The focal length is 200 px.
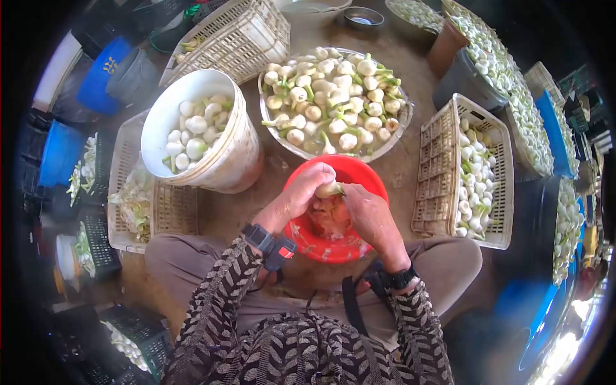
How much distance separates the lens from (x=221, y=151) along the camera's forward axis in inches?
15.06

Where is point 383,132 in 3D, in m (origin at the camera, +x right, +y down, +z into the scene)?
(0.216, -0.221, 0.598)

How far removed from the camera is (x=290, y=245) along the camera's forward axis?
33.6 centimetres

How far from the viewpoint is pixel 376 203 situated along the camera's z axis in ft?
1.06

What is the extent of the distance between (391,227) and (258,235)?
0.23 metres

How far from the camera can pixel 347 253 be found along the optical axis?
0.51 meters

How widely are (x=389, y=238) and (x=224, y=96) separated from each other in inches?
23.40

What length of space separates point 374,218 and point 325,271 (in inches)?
18.65

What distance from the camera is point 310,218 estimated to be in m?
0.71

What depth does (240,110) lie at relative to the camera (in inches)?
15.65

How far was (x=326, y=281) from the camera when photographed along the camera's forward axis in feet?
2.29

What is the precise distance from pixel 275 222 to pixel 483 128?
928 mm

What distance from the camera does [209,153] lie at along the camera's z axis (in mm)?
364

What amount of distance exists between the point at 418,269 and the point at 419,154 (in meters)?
0.58

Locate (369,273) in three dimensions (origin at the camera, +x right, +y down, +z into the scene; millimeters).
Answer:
(96, 137, 338)

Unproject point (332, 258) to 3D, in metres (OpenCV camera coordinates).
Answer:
(0.038, 0.152, 0.490)

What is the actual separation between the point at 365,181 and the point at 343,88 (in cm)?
29.0

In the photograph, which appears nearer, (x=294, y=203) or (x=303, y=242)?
(x=294, y=203)

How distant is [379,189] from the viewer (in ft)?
1.71

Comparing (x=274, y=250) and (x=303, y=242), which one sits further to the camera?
(x=303, y=242)
